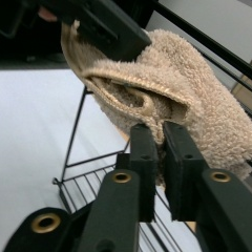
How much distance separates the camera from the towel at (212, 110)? ~11.6 cm.
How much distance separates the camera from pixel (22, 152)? ~39.3 cm.
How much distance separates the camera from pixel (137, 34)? ~13.1 cm.
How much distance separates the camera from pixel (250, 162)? ~11.4 cm.
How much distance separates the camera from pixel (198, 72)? ~13.0 cm.
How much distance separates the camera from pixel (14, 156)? ~38.1 cm.
